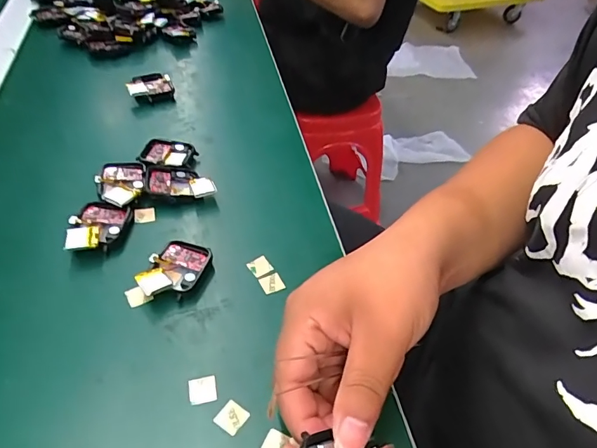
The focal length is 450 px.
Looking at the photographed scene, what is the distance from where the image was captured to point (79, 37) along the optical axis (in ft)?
1.853

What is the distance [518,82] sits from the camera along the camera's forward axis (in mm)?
2461

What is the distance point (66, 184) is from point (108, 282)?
129 millimetres

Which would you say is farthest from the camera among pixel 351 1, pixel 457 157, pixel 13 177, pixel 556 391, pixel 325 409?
pixel 457 157

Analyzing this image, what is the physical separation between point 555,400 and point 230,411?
17.7 cm

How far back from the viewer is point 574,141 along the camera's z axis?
9.63 inches

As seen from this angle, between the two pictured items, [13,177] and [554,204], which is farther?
[13,177]

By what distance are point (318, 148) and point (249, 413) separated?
0.912m

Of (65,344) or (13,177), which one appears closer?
(65,344)

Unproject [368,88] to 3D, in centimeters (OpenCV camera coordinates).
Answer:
(17.0, -32.5, 105.8)

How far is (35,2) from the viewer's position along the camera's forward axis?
642mm

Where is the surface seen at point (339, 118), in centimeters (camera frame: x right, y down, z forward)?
(10.2, -26.0, 109.4)

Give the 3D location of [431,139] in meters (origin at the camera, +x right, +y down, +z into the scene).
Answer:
(0.534, -0.339, 1.744)

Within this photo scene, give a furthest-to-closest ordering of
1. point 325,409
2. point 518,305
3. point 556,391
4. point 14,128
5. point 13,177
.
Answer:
1. point 14,128
2. point 13,177
3. point 518,305
4. point 325,409
5. point 556,391

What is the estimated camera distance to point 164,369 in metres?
0.285

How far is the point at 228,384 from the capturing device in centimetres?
27.8

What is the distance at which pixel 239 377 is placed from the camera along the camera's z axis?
0.281 metres

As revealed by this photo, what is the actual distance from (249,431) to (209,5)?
2.037ft

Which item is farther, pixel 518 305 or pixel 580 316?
pixel 518 305

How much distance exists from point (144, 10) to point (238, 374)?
1.696 ft

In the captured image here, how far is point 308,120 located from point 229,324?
83.2 centimetres

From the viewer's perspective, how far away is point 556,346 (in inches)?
9.12

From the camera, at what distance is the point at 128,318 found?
0.310 metres
